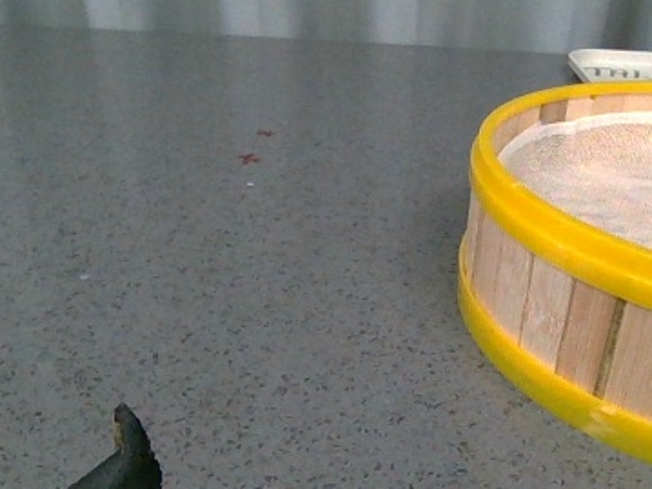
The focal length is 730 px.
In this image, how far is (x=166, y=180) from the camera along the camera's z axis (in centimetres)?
41.3

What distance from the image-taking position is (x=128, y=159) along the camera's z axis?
44.4 cm

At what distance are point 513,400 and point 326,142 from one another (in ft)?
0.882

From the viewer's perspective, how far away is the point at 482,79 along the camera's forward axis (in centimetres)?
63.9

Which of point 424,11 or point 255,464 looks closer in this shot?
point 255,464

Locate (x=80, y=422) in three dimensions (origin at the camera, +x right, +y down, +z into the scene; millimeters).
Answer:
(-77, 57, 232)

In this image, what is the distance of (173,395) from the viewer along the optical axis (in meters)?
0.244

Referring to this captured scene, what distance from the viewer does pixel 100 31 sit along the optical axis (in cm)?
77.1

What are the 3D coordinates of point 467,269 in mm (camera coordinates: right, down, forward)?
(56, 10, 280)

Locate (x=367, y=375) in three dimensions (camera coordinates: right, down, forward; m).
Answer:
(0.015, 0.046, 0.252)

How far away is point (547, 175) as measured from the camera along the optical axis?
33.4 cm

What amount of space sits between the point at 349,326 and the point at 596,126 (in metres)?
0.171

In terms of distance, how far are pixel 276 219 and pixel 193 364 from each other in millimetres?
125

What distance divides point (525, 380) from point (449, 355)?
35 millimetres

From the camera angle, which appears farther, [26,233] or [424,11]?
[424,11]

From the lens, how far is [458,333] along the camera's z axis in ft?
0.903

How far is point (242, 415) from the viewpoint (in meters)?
0.233

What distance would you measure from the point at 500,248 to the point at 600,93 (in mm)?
151

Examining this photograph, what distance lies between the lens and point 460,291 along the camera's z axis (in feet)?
0.942

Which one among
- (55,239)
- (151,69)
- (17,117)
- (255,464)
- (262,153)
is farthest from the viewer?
(151,69)

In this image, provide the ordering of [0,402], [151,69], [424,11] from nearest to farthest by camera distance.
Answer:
[0,402]
[151,69]
[424,11]

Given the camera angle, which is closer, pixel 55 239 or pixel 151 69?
pixel 55 239

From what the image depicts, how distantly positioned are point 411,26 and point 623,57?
20.8cm
